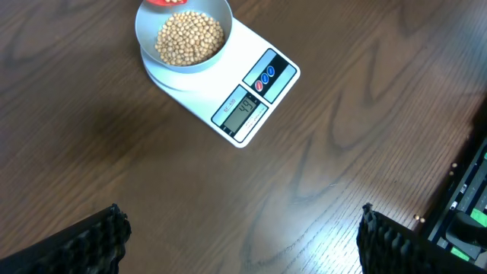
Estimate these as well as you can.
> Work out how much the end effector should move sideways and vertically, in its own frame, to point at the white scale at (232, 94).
The sideways and vertical offset from the gripper's axis to the white scale at (232, 94) is 0.018 meters to the left and 0.030 meters down.
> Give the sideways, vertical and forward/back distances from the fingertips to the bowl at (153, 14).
It needs 0.120 meters to the left, 0.074 meters up and 0.288 meters forward.
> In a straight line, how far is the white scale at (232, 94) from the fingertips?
Looks like 0.276 meters.
